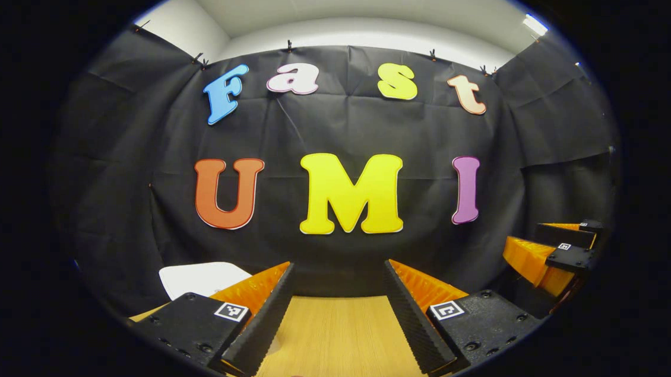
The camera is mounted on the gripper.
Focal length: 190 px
**Question:** The spot at column 376, row 155 is how far from the camera?
[A] 622 millimetres [B] 2996 millimetres [C] 1365 millimetres [D] 283 millimetres
**Answer:** [A] 622 millimetres

**Question:** What distance separates the spot at column 429, row 270 from the camera?
[A] 2079 millimetres [B] 587 millimetres [C] 895 millimetres [D] 1364 millimetres
**Answer:** [B] 587 millimetres

**Question:** How far does the camera sit from the spot at column 483, row 186?
[A] 593 millimetres [B] 1183 millimetres
**Answer:** [A] 593 millimetres

**Question:** please estimate depth for the spot at column 273, row 189
[A] 876 millimetres [B] 1282 millimetres [C] 599 millimetres
**Answer:** [C] 599 millimetres

**Question:** is the spot at column 373, row 165 closer than 300 millimetres to the camera
[A] Yes [B] No
**Answer:** [B] No

**Question:** depth of the spot at column 490, row 171
[A] 355 millimetres [B] 595 millimetres
**Answer:** [B] 595 millimetres

**Question:** At what distance from the camera does the spot at column 393, row 124 appear?
[A] 235 millimetres [B] 388 millimetres [C] 142 millimetres [D] 642 millimetres
**Answer:** [D] 642 millimetres

